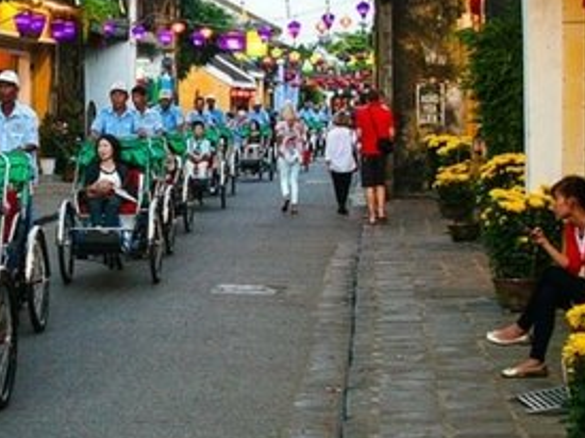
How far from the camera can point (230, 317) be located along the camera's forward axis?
39.9 feet

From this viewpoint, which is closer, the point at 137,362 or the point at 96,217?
the point at 137,362

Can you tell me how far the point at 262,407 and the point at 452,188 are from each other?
30.7 ft

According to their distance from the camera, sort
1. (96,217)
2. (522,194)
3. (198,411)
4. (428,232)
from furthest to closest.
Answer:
(428,232) → (96,217) → (522,194) → (198,411)

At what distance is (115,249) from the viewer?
14.2 meters

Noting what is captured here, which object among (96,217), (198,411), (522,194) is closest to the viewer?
(198,411)

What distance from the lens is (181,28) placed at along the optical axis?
1704 inches

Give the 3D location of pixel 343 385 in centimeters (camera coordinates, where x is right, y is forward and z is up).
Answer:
(27, 928, -93)

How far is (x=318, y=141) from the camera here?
155ft

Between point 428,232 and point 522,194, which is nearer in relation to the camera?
point 522,194

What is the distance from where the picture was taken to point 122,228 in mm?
14289

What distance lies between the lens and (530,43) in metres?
13.6

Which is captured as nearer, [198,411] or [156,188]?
[198,411]

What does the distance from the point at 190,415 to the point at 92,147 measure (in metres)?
6.59

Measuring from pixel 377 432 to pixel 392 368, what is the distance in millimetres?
1830

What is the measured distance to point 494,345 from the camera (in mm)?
10379

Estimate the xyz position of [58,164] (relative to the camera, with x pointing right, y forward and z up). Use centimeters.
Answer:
(-443, 3091, 103)

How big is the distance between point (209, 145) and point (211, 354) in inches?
584

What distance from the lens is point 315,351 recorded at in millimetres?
10535

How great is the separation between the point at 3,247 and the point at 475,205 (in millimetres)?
8418

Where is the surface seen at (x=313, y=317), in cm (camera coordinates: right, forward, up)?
(14, 1218, -72)

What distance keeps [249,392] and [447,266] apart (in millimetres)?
6265

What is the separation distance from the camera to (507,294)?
38.5ft
